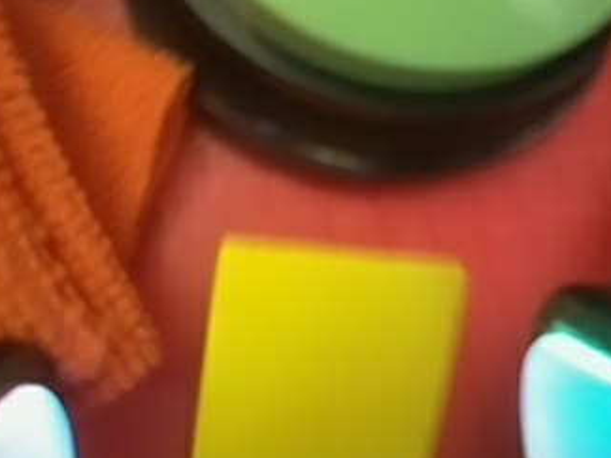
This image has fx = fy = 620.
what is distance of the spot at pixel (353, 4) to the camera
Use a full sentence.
The distance between the lens and the spot at pixel (353, 4) is 7.2 centimeters.
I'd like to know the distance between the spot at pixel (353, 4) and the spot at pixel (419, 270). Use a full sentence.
From the spot at pixel (353, 4) to the spot at pixel (419, 270) it is 3.3 centimeters.
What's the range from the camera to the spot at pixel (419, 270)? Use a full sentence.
The distance from the camera to the spot at pixel (419, 270) is 7.7 centimeters.
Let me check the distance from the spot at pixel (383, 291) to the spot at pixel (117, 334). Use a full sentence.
The distance from the spot at pixel (383, 291) to the spot at pixel (117, 334) is 3.4 centimeters.
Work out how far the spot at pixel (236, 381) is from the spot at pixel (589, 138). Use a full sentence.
In the real scene, the spot at pixel (236, 381) and the spot at pixel (589, 138) are separated by 7.4 centimeters, point to point.
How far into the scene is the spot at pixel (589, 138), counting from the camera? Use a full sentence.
From where the picture was taken, the spot at pixel (589, 138) is about 10.8 centimeters away.
